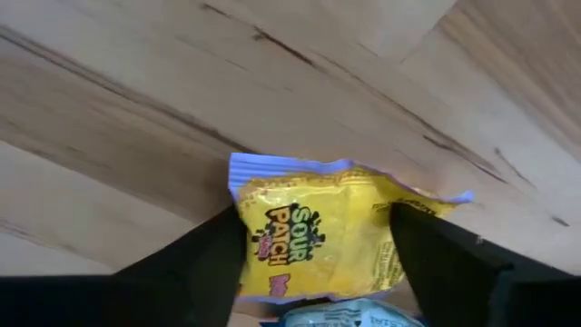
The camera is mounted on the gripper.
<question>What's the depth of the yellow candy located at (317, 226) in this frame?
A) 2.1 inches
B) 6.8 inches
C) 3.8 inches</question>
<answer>C) 3.8 inches</answer>
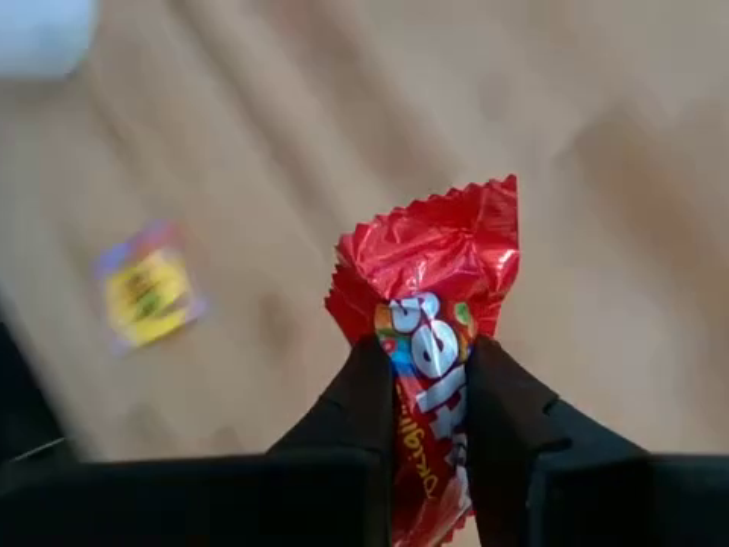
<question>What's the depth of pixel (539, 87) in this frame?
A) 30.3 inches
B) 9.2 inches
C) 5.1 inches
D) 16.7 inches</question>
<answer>B) 9.2 inches</answer>
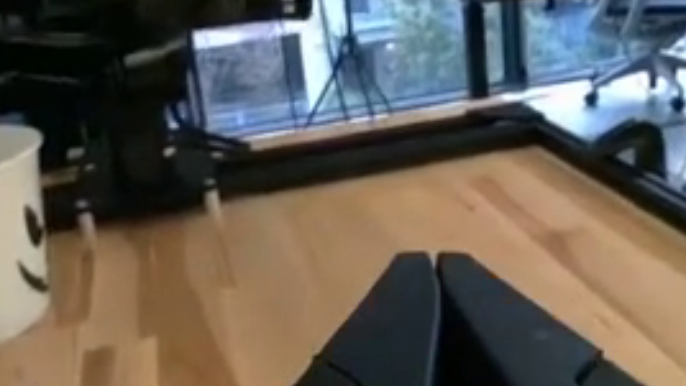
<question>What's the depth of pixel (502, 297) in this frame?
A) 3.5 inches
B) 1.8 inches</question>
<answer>A) 3.5 inches</answer>
